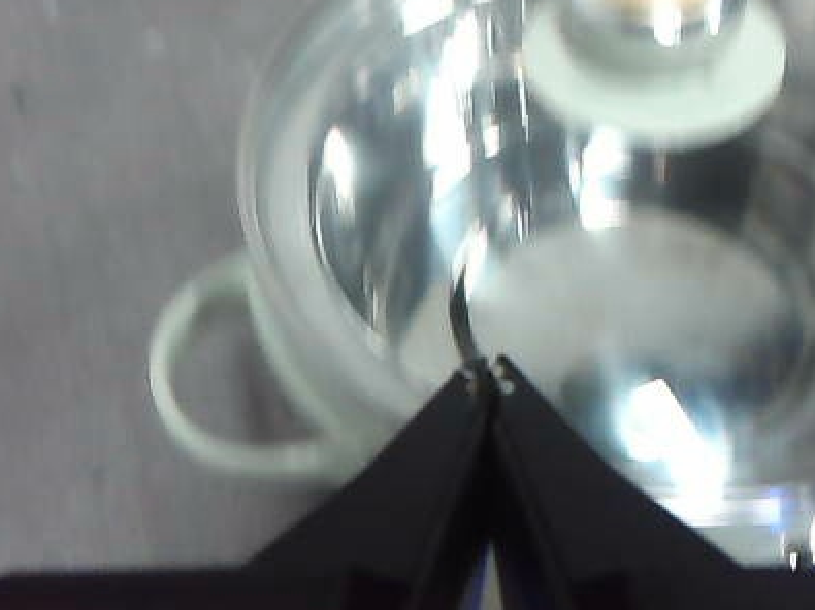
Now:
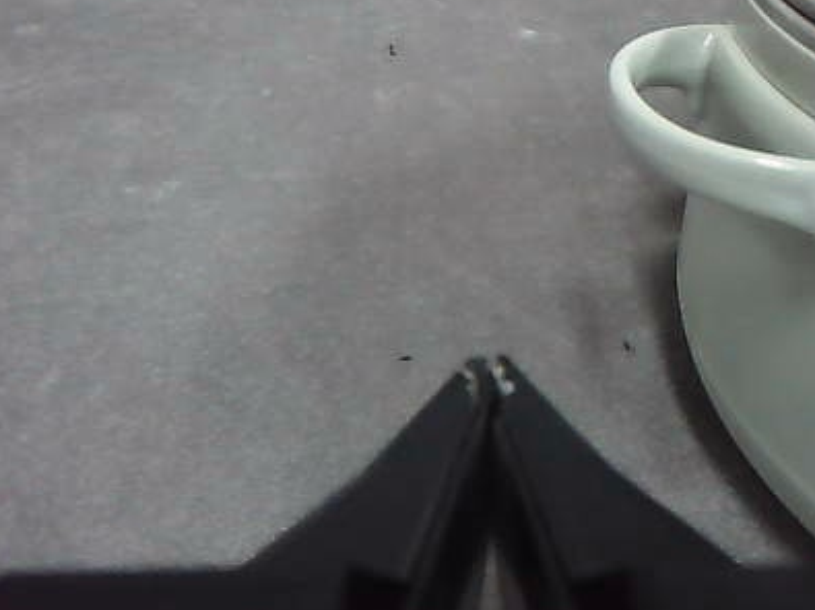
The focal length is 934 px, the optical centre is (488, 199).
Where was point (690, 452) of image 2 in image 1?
hidden
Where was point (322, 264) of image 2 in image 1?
[8, 392]
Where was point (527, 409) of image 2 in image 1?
on the gripper
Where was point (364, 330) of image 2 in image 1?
[59, 457]
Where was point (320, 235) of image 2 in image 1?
out of view
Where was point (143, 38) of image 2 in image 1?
out of view
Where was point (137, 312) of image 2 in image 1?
out of view
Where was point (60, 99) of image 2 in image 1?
out of view
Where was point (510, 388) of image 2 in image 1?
on the gripper
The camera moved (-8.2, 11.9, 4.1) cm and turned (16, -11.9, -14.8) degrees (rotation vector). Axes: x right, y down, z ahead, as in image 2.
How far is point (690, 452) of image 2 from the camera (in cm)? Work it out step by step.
Match in image 1: hidden, so can't triangulate
Estimated depth ≈ 26.8 cm
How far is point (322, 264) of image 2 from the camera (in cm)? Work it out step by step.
Match in image 1: (8, 392)
Lens distortion: small
Without the rotation = (8, 392) rotated by (-16, 11.9, 14.8) degrees = (139, 545)
Disparity in y = 545 - 264 = 281 px
Pixels from centre = 545 - 199 = 346 px
Depth = (focal length * move down - pixels from centre * move ahead) / disparity = (934 * 11.9 - 346 * 4.1) / 281 = (11114.6 - 1418.6) / 281 = 9696 / 281 = 34.5 cm
